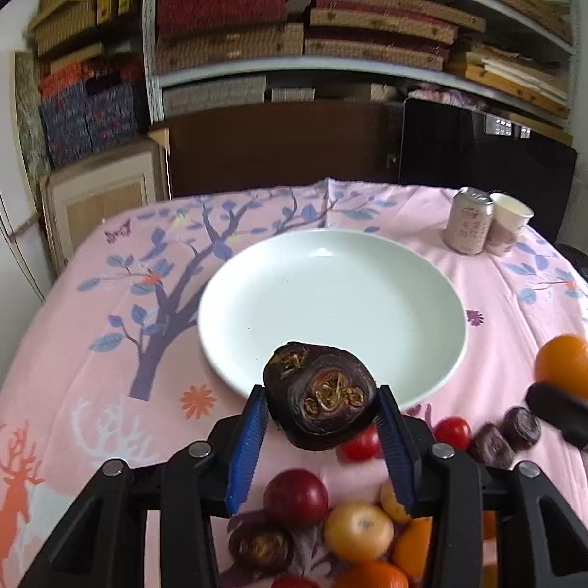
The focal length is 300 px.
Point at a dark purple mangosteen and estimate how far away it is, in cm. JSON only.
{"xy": [319, 394], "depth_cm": 10.6}
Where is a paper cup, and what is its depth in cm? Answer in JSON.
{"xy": [509, 224], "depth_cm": 36.4}
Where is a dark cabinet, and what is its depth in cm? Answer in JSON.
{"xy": [286, 141], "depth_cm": 93.1}
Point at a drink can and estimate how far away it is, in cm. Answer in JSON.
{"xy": [468, 221], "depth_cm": 37.2}
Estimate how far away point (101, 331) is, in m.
0.279
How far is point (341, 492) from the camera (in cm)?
18.7
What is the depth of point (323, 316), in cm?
30.1
